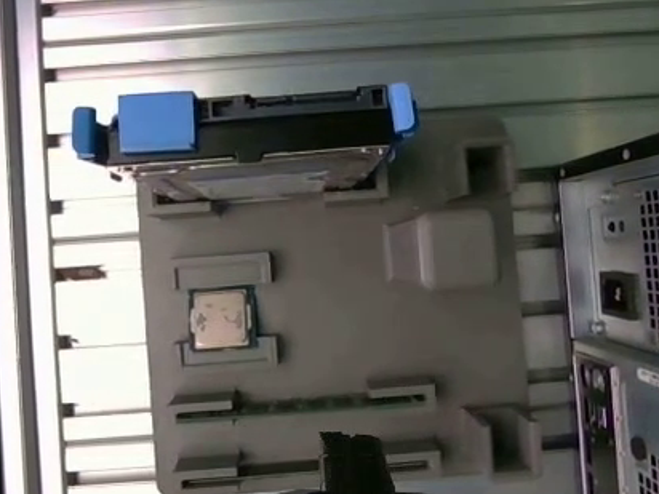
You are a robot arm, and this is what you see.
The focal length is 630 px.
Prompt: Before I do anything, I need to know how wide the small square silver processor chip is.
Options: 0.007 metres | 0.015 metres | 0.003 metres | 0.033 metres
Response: 0.033 metres

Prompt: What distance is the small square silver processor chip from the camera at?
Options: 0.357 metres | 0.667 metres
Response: 0.357 metres

